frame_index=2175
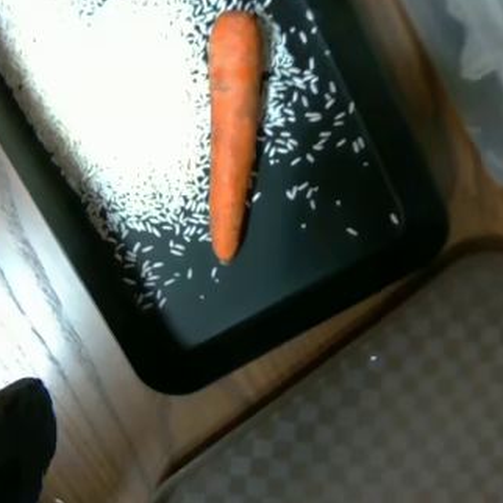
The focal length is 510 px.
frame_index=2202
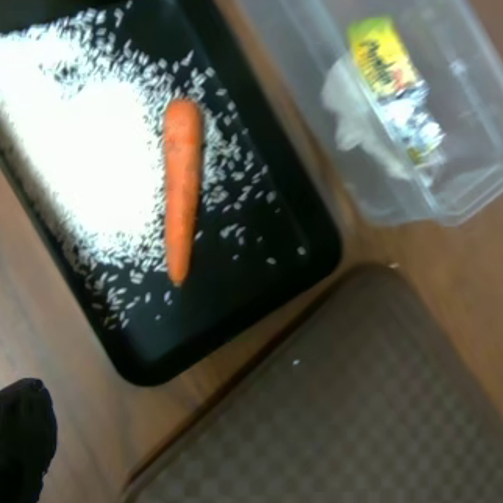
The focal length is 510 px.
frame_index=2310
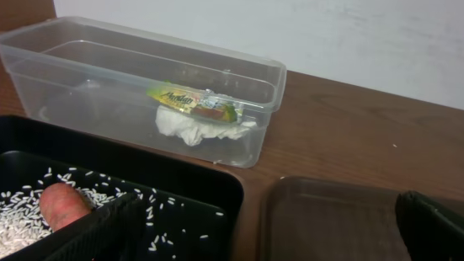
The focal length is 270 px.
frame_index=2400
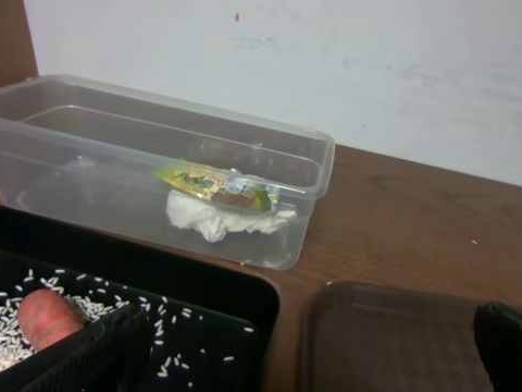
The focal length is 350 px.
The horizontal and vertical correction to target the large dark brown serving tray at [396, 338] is 71 mm to the right and 161 mm down.
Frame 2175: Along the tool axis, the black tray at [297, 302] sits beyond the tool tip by 181 mm.
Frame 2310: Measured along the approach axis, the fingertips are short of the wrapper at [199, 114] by 187 mm.
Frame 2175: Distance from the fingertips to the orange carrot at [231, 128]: 191 mm.
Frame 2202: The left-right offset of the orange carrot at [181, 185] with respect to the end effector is 72 mm to the left.
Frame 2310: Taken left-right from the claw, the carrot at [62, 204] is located 165 mm to the left.
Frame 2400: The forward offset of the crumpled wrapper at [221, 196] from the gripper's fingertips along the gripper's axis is 186 mm.
